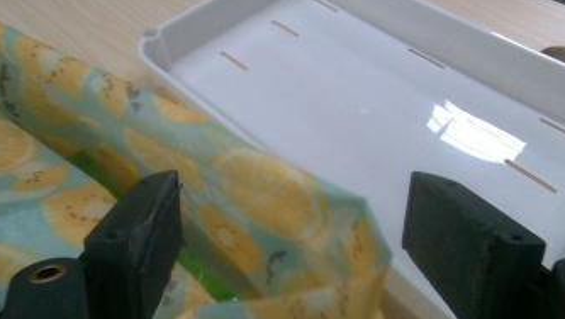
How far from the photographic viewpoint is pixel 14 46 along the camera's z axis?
17.7 centimetres

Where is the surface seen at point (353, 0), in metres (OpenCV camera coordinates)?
(0.066, -0.149, 0.354)

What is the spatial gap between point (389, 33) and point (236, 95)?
154 millimetres

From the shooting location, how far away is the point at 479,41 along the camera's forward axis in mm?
295

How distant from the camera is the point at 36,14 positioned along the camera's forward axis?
36.5cm

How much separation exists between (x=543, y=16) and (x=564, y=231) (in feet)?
0.767

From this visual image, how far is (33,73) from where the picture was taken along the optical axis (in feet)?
0.582

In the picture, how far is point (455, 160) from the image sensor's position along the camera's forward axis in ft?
0.874

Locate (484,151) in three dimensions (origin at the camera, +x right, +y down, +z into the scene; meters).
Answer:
(0.143, -0.005, 0.270)

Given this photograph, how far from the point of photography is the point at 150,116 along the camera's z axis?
6.16 inches

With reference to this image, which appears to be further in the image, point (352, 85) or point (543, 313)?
point (352, 85)

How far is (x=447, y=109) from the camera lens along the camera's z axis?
0.962ft

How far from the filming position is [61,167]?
19.9 cm

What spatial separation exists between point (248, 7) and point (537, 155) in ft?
0.869

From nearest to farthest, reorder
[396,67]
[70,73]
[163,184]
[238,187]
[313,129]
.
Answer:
[163,184] < [238,187] < [70,73] < [313,129] < [396,67]

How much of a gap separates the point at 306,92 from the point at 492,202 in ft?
0.504

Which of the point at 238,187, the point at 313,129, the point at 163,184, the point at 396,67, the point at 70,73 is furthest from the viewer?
the point at 396,67

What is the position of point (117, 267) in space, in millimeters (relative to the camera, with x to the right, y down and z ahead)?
(-30, 19, 64)

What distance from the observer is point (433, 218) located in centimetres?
9.2

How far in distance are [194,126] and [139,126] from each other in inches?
1.07

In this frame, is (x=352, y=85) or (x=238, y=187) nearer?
(x=238, y=187)

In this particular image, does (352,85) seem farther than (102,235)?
Yes

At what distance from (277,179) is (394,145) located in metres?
0.158
